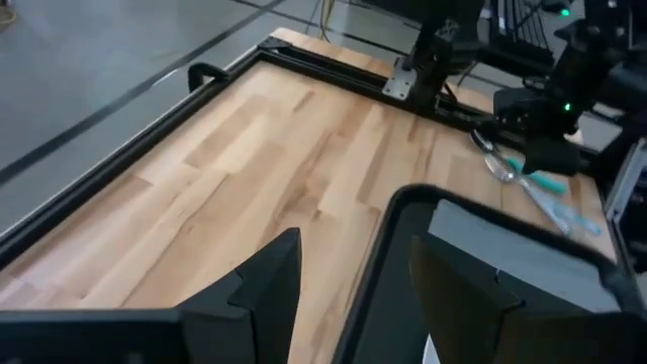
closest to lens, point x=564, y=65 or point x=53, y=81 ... Point x=564, y=65.
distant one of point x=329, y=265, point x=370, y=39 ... Point x=370, y=39.
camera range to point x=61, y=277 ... 35.9 centimeters.
